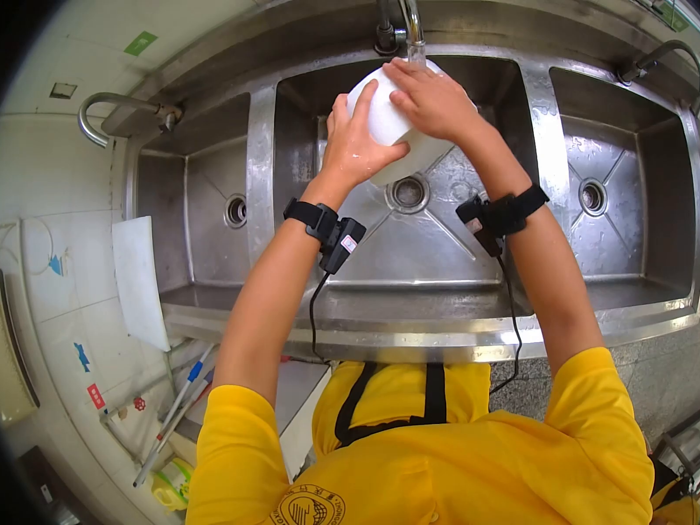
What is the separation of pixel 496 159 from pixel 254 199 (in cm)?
44.2

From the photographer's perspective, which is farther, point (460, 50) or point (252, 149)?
point (252, 149)

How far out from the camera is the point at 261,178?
49.6 cm

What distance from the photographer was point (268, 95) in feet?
1.53

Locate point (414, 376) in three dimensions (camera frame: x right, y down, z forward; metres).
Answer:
(0.107, 0.195, 0.419)

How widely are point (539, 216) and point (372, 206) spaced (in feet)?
1.68

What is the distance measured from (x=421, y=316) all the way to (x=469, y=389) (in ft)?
0.53

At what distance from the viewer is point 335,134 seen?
0.29 metres

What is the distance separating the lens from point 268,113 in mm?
473

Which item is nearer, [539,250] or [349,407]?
[539,250]

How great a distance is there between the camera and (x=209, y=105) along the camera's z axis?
533mm

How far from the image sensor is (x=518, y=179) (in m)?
0.21

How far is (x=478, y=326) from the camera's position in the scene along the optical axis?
0.42 metres

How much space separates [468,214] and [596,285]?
1.921ft

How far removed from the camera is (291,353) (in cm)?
51.5

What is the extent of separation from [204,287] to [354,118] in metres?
0.83

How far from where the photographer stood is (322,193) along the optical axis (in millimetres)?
278

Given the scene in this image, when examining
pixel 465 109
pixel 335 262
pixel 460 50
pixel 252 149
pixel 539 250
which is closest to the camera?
pixel 539 250

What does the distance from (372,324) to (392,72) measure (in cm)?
40.6

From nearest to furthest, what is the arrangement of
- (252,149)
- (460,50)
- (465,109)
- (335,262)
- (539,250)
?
1. (539,250)
2. (465,109)
3. (335,262)
4. (460,50)
5. (252,149)

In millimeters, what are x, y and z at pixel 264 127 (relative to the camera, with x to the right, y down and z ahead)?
(-179, -273, 479)

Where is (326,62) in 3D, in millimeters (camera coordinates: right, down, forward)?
(-58, -397, 426)

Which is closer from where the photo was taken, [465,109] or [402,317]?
[465,109]
